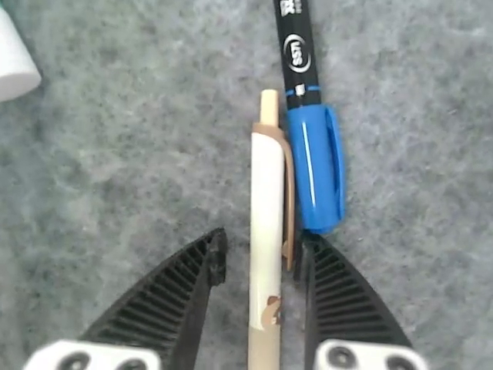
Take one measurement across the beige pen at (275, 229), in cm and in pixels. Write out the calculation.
Actual size ≈ 1.8 cm
Endpoints: (249, 229), (293, 230)
Size in pixels = sqrt((293 - 249)^2 + (230 - 229)^2) = 44 px
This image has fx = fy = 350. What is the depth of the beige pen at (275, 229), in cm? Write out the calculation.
Depth = focal length * actual size / size in pixels = 350 * 1.8 / 44 = 14.3 cm
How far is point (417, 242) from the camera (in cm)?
14.5
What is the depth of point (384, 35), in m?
0.139
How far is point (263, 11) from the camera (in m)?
0.141
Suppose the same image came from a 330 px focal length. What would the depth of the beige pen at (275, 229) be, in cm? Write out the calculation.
Depth = focal length * actual size / size in pixels = 330 * 1.8 / 44 = 13.5 cm
